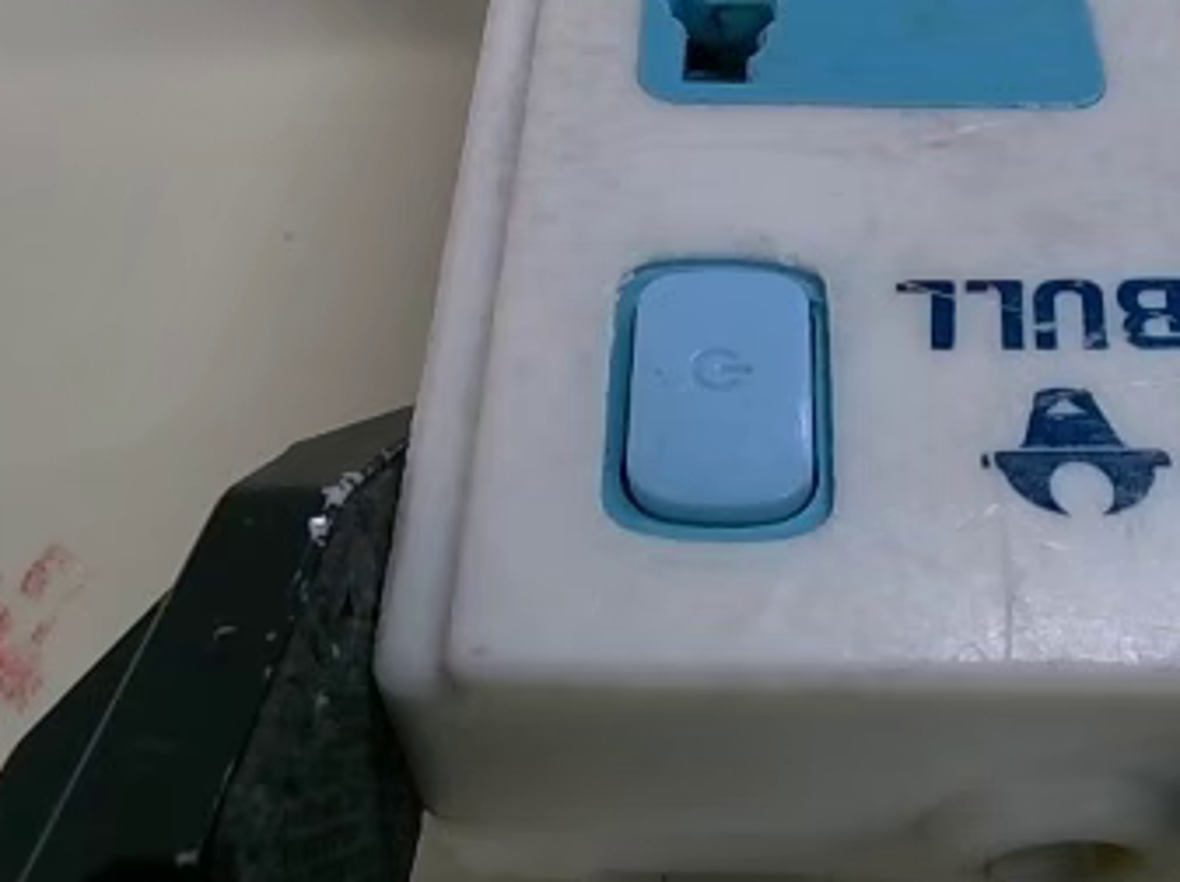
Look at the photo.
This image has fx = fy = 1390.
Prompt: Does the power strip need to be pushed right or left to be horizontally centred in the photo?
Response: Left

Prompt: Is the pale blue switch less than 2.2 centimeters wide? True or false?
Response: True

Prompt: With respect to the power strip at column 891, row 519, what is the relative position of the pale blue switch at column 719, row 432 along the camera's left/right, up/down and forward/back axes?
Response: Left: 0.9 centimeters; up: 0.5 centimeters; forward: 0.2 centimeters

